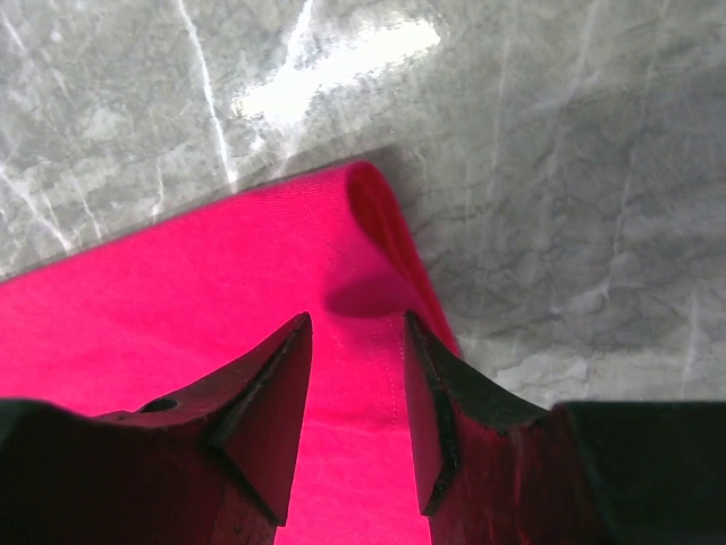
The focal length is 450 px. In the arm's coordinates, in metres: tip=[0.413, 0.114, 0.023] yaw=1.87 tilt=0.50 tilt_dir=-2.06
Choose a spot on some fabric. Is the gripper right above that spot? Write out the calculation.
Fabric: pixel (109, 328)
Spot straight below the gripper: (362, 315)
Error right in the picture ≈ -0.131 m
Error up in the picture ≈ -0.039 m
Picture right, in the arm's axes = (cos(yaw), sin(yaw)) = (cos(1.87), sin(1.87)) = (-0.295, 0.956)
Picture up, in the arm's axes = (-sin(yaw), cos(yaw)) = (-0.956, -0.295)
Move = error right × picture right + error up × picture up = -0.131 × (-0.295, 0.956) + (-0.039) × (-0.956, -0.295) = (0.076, -0.114) m
Target = tip + move = (0.413, 0.114) + (0.076, -0.114) = (0.489, 0.000) m
Distance to move = √(0.076² + (-0.114)²) = 0.137 m
Lined up (within 0.02 m)? 0.137 ≥ 0.02, so no
